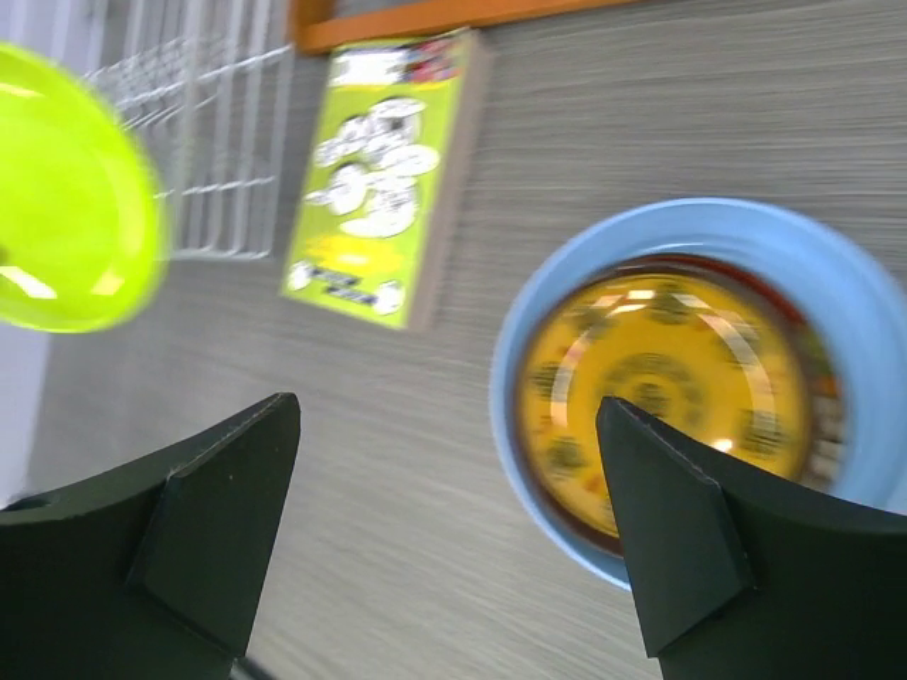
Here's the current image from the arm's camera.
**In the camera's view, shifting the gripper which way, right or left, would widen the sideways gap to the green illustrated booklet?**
Right

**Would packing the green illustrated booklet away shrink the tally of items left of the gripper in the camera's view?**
Yes

